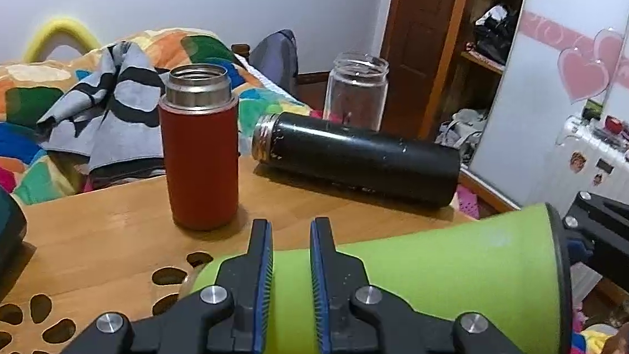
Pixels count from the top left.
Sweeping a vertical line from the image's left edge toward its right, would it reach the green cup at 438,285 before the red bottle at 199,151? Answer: No
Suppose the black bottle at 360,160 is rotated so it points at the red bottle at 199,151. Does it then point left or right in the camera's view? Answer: Left
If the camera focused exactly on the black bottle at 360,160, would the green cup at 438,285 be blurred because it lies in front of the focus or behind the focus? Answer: In front of the focus
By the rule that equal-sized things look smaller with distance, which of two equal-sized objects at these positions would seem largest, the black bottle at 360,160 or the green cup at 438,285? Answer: The green cup
